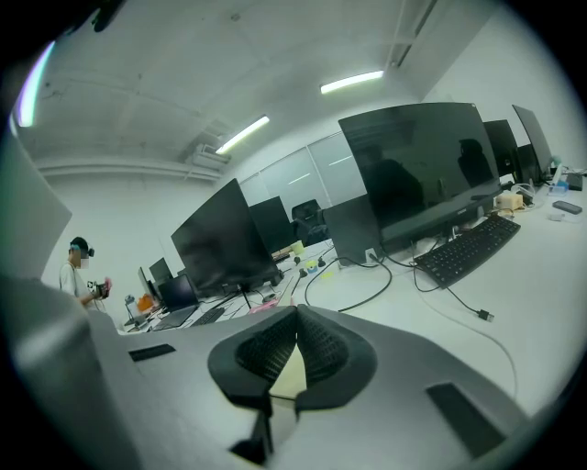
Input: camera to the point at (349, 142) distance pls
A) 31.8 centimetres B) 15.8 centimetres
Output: A
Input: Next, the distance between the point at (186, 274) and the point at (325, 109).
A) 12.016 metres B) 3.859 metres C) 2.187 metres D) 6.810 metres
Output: B
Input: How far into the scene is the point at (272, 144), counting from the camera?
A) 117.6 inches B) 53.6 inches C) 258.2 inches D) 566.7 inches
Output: A
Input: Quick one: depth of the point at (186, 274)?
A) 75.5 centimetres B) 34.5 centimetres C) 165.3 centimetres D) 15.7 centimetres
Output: A
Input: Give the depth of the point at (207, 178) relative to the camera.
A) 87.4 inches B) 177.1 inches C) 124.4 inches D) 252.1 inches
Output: C
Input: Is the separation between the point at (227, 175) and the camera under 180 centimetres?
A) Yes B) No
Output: B
